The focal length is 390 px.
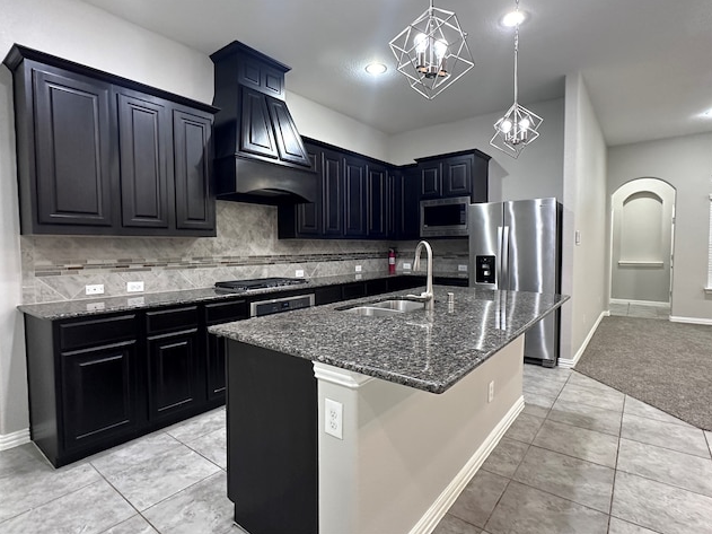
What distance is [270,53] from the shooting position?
344 centimetres

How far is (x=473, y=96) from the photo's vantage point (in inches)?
172

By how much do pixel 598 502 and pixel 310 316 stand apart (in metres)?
1.71

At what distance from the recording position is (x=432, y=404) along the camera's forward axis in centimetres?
173

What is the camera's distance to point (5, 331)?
241cm

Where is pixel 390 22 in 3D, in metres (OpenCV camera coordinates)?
(0.27, -1.87, 2.95)

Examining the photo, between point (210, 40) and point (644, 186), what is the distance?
840 centimetres

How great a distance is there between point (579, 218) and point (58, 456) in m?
4.72

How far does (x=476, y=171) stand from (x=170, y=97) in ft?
11.2

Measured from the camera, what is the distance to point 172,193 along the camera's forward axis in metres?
2.91

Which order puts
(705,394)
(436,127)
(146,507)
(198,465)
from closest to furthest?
(146,507) → (198,465) → (705,394) → (436,127)

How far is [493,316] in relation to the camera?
6.27ft

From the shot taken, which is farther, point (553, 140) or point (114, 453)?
point (553, 140)

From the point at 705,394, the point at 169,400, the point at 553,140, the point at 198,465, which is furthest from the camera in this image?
the point at 553,140

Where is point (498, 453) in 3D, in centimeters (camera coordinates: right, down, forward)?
(88, 115, 238)

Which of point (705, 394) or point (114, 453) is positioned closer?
point (114, 453)

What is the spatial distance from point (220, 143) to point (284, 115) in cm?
73

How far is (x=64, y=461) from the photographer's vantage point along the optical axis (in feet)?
7.27

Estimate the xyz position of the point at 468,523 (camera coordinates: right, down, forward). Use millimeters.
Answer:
(519, 1179, 1775)

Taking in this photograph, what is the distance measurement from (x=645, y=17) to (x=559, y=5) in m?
0.74

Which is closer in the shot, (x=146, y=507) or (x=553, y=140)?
(x=146, y=507)

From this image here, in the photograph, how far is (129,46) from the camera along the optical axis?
2934 millimetres

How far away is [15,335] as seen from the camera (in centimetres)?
246
